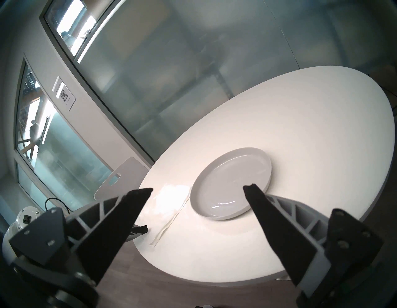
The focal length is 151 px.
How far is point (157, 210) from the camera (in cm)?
40.6
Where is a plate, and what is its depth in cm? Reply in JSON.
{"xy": [231, 182], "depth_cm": 31.3}
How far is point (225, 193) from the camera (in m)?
0.30
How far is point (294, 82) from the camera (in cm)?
52.6
